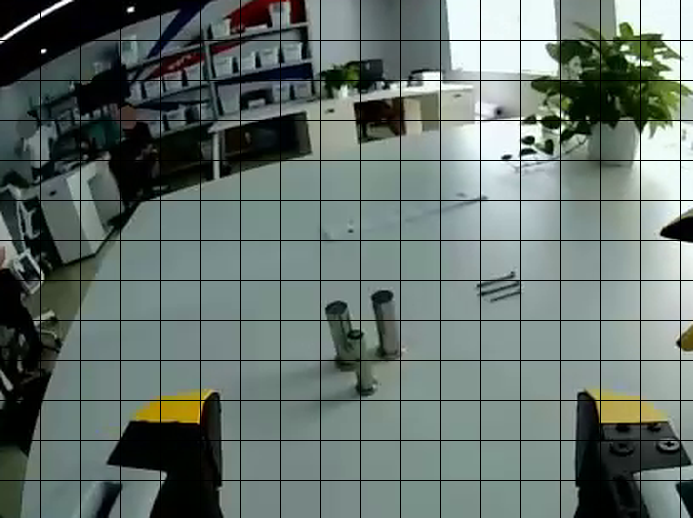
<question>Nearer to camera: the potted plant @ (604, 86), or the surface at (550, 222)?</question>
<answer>surface at (550, 222)</answer>
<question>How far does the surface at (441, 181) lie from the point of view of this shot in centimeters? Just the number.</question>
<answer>70.9</answer>
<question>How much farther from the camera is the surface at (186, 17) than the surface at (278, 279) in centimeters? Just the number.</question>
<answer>359.2</answer>
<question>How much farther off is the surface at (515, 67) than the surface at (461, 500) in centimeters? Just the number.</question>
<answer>274.1</answer>
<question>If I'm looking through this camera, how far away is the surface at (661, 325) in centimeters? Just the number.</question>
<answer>26.0</answer>
